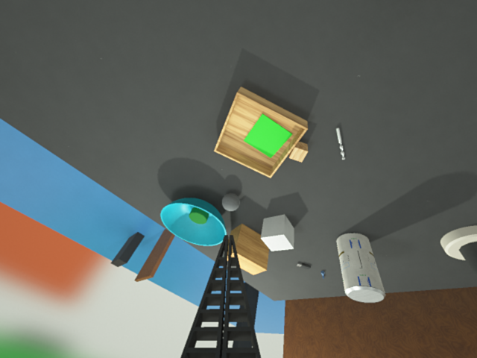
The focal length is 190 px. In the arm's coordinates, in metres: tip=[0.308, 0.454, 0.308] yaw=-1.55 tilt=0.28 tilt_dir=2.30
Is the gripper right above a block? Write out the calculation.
Block: at (299, 151)
Going straight down, the gripper lands at: (263, 118)
Error right in the picture ≈ 0.062 m
Error up in the picture ≈ -0.043 m
Picture right, in the arm's axes = (cos(yaw), sin(yaw)) = (cos(-1.55), sin(-1.55)) = (0.021, -1.000)
Picture up, in the arm's axes = (-sin(yaw), cos(yaw)) = (1.000, 0.021)
Move = error right × picture right + error up × picture up = 0.062 × (0.021, -1.000) + (-0.043) × (1.000, 0.021) = (-0.042, -0.063) m
New position = tip + move = (0.308, 0.454) + (-0.042, -0.063) = (0.266, 0.391) m
Distance to move = √((-0.042)² + (-0.063)²) = 0.076 m
Lined up (within 0.02 m)? 0.076 ≥ 0.02, so no
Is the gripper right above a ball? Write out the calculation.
Ball: at (230, 201)
Going straight down, the gripper lands at: (263, 118)
Error right in the picture ≈ -0.055 m
Error up in the picture ≈ -0.178 m
Picture right, in the arm's axes = (cos(yaw), sin(yaw)) = (cos(-1.55), sin(-1.55)) = (0.021, -1.000)
Picture up, in the arm's axes = (-sin(yaw), cos(yaw)) = (1.000, 0.021)
Move = error right × picture right + error up × picture up = -0.055 × (0.021, -1.000) + (-0.178) × (1.000, 0.021) = (-0.179, 0.051) m
New position = tip + move = (0.308, 0.454) + (-0.179, 0.051) = (0.129, 0.505) m
Distance to move = √((-0.179)² + 0.051²) = 0.186 m
Lined up (within 0.02 m)? 0.186 ≥ 0.02, so no
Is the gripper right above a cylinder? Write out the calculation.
Cylinder: at (198, 215)
Going straight down, the gripper lands at: (263, 118)
Error right in the picture ≈ -0.143 m
Error up in the picture ≈ -0.259 m
Picture right, in the arm's axes = (cos(yaw), sin(yaw)) = (cos(-1.55), sin(-1.55)) = (0.021, -1.000)
Picture up, in the arm's axes = (-sin(yaw), cos(yaw)) = (1.000, 0.021)
Move = error right × picture right + error up × picture up = -0.143 × (0.021, -1.000) + (-0.259) × (1.000, 0.021) = (-0.262, 0.138) m
New position = tip + move = (0.308, 0.454) + (-0.262, 0.138) = (0.046, 0.592) m
Distance to move = √((-0.262)² + 0.138²) = 0.296 m
Lined up (within 0.02 m)? 0.296 ≥ 0.02, so no
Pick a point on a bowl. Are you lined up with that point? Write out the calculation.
Bowl: at (191, 229)
Going straight down, the gripper lands at: (263, 118)
Error right in the picture ≈ -0.175 m
Error up in the picture ≈ -0.324 m
Picture right, in the arm's axes = (cos(yaw), sin(yaw)) = (cos(-1.55), sin(-1.55)) = (0.021, -1.000)
Picture up, in the arm's axes = (-sin(yaw), cos(yaw)) = (1.000, 0.021)
Move = error right × picture right + error up × picture up = -0.175 × (0.021, -1.000) + (-0.324) × (1.000, 0.021) = (-0.328, 0.168) m
New position = tip + move = (0.308, 0.454) + (-0.328, 0.168) = (-0.020, 0.622) m
Distance to move = √((-0.328)² + 0.168²) = 0.369 m
Lined up (within 0.02 m)? 0.369 ≥ 0.02, so no
